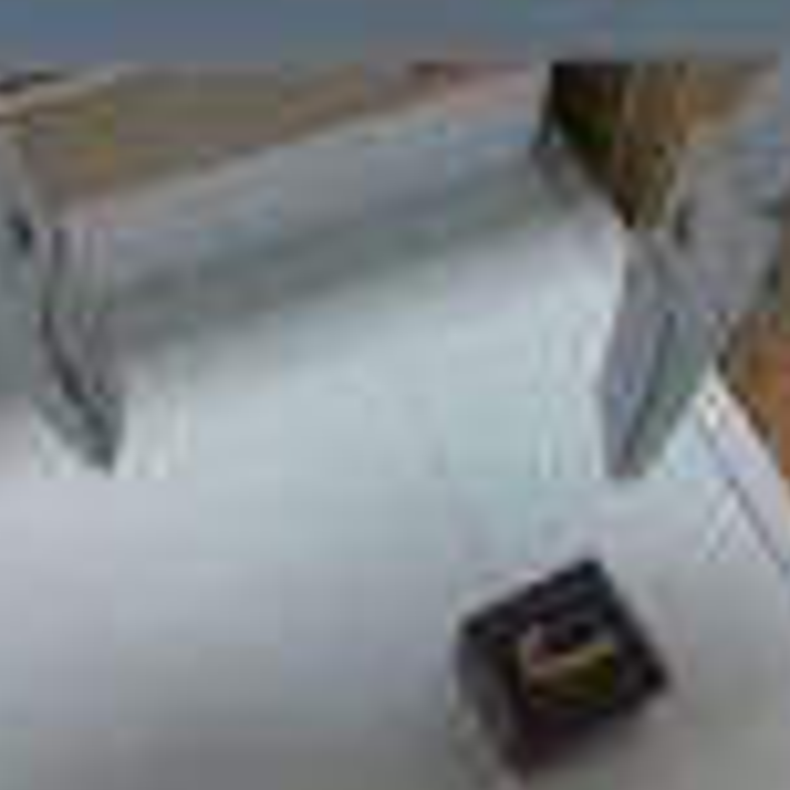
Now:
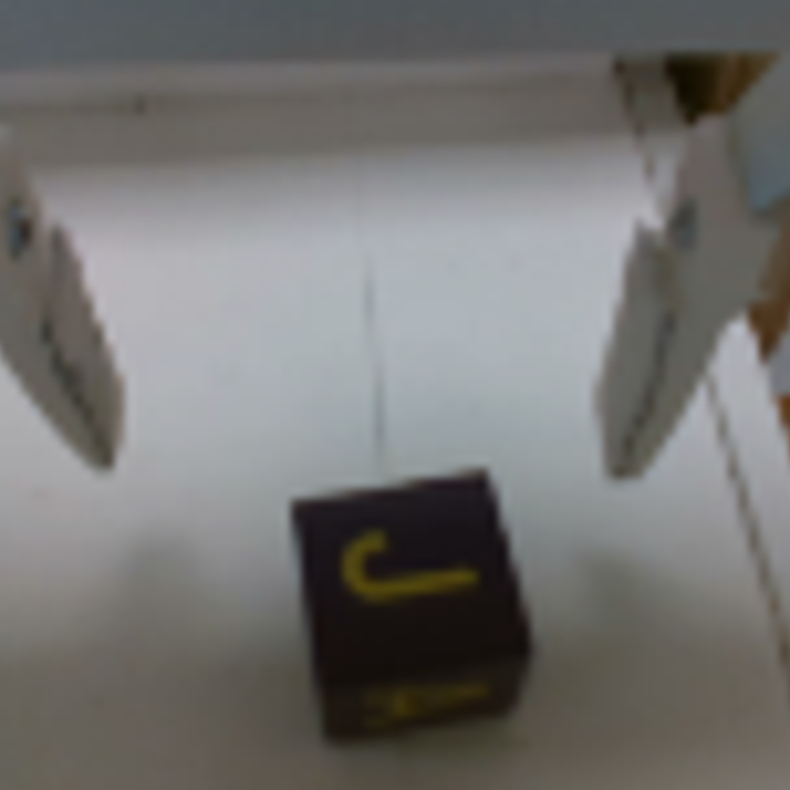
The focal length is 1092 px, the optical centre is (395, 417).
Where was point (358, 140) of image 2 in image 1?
[353, 271]
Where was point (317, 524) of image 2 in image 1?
[489, 633]
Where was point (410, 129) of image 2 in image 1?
[391, 251]
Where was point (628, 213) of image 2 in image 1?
[587, 284]
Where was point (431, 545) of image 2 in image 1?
[576, 625]
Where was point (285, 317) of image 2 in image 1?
[355, 445]
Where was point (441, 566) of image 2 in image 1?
[589, 638]
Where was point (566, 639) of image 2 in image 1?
[659, 647]
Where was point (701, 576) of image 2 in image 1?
[736, 571]
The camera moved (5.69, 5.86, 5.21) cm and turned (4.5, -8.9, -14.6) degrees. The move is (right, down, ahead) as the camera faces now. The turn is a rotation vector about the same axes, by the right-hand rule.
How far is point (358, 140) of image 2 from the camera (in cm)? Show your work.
Match in image 1: (353, 271)
Lens distortion: small
Without the rotation = (353, 271) rotated by (-4.5, 8.9, 14.6) degrees = (549, 372)
Disparity in y = 372 - 140 = 232 px
Pixels from centre = 372 - 417 = -45 px
Depth = (focal length × move down - pixels from centre × move ahead) / disparity = (1092 × 5.86 - (-45) × 5.21) / 232 = (6399.12 - (-234.45)) / 232 = 6633.57 / 232 = 28.6 cm
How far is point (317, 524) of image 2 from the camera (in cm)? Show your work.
Match in image 1: (489, 633)
Lens distortion: small
Without the rotation = (489, 633) rotated by (-4.5, 8.9, 14.6) degrees = (594, 768)
Disparity in x = 594 - 317 = 277 px
Pixels from centre = 594 - 395 = 199 px
Depth = (focal length × move right - pixels from centre × move ahead) / disparity = (1092 × 5.69 - 199 × 5.21) / 277 = (6213.48 - 1036.79) / 277 = 5176.69 / 277 = 18.7 cm
